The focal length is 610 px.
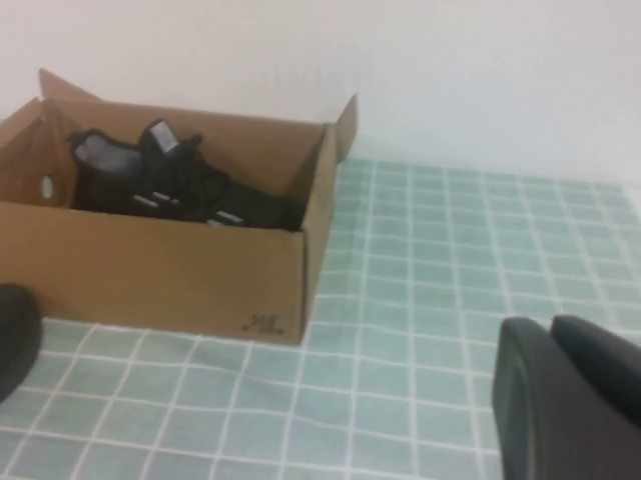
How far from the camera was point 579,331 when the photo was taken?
10.9cm

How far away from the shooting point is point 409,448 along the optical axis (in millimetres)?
444

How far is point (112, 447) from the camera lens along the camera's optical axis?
0.438 metres

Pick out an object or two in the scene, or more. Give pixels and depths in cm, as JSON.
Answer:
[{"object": "box", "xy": [170, 270], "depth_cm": 48.5}]

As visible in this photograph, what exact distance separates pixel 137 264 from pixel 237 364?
11.7cm

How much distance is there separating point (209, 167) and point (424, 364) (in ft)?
1.016

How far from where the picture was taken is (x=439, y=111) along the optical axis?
750mm

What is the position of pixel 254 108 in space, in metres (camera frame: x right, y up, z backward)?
(-0.083, 0.189, -0.794)

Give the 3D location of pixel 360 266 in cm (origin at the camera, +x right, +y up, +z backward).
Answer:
(4.3, -1.4, -62.7)

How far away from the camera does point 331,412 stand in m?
0.470

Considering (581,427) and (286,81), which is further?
(286,81)

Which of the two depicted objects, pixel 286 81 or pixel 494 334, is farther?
pixel 286 81

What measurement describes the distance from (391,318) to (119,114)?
366mm

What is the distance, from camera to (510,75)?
27.95 inches

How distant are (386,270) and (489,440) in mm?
216

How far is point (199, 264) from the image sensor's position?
47.6cm

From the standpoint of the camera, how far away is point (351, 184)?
766mm

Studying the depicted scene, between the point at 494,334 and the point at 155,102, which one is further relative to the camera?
the point at 155,102
